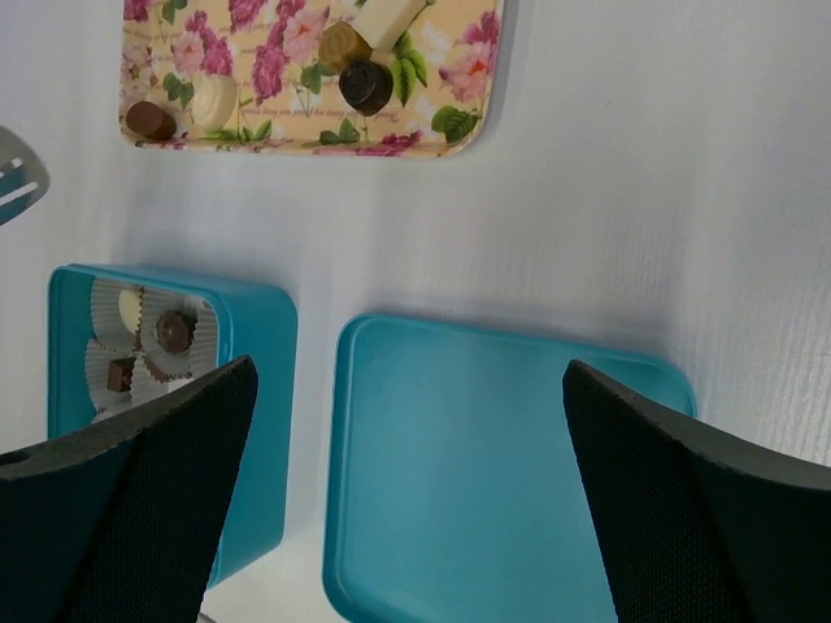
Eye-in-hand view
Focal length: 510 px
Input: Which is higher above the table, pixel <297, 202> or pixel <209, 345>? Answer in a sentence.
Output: It's pixel <209, 345>.
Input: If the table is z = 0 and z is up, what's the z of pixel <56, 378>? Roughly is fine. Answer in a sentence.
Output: It's 5cm up.
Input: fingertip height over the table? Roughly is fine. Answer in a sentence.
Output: The drop is 12cm.
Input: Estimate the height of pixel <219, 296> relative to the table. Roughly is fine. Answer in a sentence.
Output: It's 5cm up.
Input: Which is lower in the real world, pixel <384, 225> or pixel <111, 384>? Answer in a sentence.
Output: It's pixel <384, 225>.
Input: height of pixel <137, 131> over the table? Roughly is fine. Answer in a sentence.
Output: It's 2cm up.
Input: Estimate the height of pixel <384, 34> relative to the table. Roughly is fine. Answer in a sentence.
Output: Its height is 2cm.
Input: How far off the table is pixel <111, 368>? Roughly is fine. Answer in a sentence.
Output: It's 2cm up.
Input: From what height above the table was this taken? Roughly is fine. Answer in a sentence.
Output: It's 24cm up.
